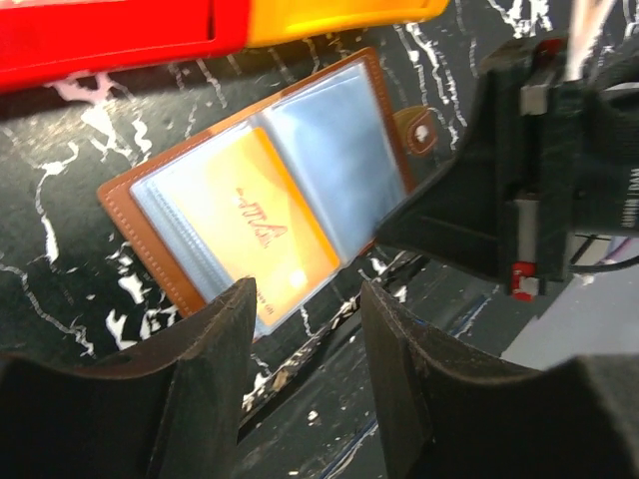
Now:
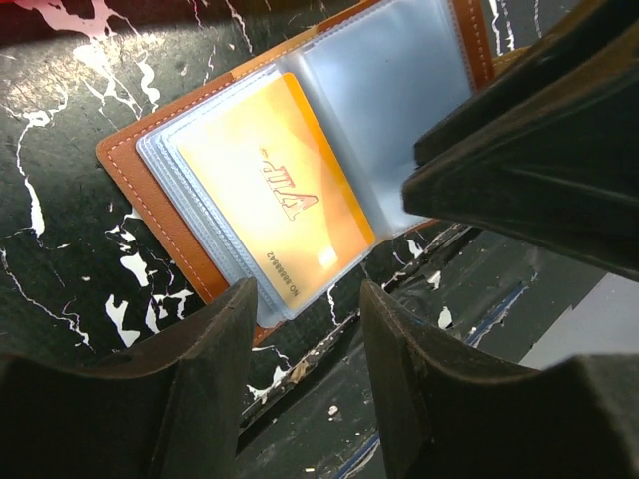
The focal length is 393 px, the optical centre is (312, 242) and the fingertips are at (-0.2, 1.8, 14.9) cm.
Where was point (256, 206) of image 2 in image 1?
[233, 236]
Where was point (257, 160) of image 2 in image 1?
[233, 198]
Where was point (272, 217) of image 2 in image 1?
[247, 245]
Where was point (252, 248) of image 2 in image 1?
[231, 271]
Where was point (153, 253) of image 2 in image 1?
[147, 275]
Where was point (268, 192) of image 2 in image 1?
[243, 224]
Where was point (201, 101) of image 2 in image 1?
[184, 152]
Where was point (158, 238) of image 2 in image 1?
[145, 264]
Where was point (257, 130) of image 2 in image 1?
[233, 174]
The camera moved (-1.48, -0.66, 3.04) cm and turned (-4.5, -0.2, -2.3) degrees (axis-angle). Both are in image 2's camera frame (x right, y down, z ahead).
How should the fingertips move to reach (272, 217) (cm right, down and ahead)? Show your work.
In image 1: (247, 245)
Lens distortion: small
Without the rotation = (247, 245) rotated by (4.5, 0.2, 2.3) degrees = (249, 212)
Parallax in x = 249 - 272 = -23 px
Pixels from centre = 249 - 312 = -63 px
Depth = (focal length × move right - pixels from centre × move ahead) / parallax = (393 × (-1.48) - (-63) × 3.04) / (-23) = (-581.64 - (-191.52)) / (-23) = -390.12 / (-23) = 17.0 cm
Right of the camera = (x - centre x) × depth / focal length = (272 - 312) × 17.0 / 393 = -1.7 cm
Down from the camera = (y - centre y) × depth / focal length = (217 - 242) × 17.0 / 393 = -1.1 cm
From the fingertips = (right, down, depth) - fingertips = (-1.7, -1.1, 17.0) - (-0.2, 1.8, 14.9) = (-1.5, -2.9, 2.1) cm
Would closing now pinch that exact spot? no
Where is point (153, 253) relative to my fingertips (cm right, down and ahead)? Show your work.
In image 1: (147, 275)
Lens distortion: small
Without the rotation = (147, 275) rotated by (4.5, 0.2, 2.3) degrees = (149, 237)
Parallax in y = 237 - 253 = -16 px
Pixels from centre = 237 - 242 = -5 px
Depth = (focal length × move down - pixels from centre × move ahead) / parallax = (393 × (-0.66) - (-5) × 3.04) / (-16) = (-259.38 - (-15.2)) / (-16) = -244.18 / (-16) = 15.3 cm
Right of the camera = (x - centre x) × depth / focal length = (153 - 312) × 15.3 / 393 = -6.2 cm
Down from the camera = (y - centre y) × depth / focal length = (253 - 242) × 15.3 / 393 = 0.4 cm
From the fingertips = (right, down, depth) - fingertips = (-6.2, 0.4, 15.3) - (-0.2, 1.8, 14.9) = (-6.0, -1.4, 0.4) cm
Would closing now pinch that exact spot? no
